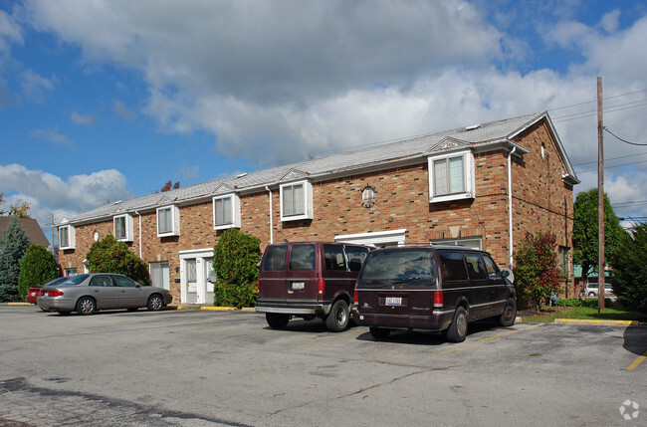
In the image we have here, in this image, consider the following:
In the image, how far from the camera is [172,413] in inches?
219

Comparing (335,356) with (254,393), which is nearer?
(254,393)

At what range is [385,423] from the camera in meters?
5.10

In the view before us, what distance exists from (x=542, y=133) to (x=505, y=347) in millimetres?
12603

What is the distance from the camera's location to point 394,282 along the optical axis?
998 centimetres

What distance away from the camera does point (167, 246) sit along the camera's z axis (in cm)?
2811

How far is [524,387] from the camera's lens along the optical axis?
644 cm

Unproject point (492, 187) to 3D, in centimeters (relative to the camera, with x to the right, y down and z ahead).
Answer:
(506, -78, 1605)

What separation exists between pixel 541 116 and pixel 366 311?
41.8 ft

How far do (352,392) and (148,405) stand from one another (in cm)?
231

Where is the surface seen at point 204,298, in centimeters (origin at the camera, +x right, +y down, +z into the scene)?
(-575, 409, 2586)

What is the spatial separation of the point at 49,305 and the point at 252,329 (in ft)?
29.9

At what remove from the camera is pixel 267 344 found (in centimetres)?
1032

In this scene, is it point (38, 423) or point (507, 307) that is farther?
point (507, 307)

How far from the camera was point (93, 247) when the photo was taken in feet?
90.5

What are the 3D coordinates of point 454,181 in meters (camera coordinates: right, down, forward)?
(4.09, -1.00, 16.73)

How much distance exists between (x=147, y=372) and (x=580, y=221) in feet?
94.4

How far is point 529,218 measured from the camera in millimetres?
17547

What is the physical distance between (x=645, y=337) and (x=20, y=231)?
38.3 meters

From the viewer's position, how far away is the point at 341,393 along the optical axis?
6.30m

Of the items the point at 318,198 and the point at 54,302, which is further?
the point at 318,198

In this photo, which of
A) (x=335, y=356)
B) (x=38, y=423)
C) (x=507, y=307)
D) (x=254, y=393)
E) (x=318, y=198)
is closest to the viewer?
(x=38, y=423)

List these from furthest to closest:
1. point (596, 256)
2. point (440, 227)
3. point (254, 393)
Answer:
point (596, 256) → point (440, 227) → point (254, 393)
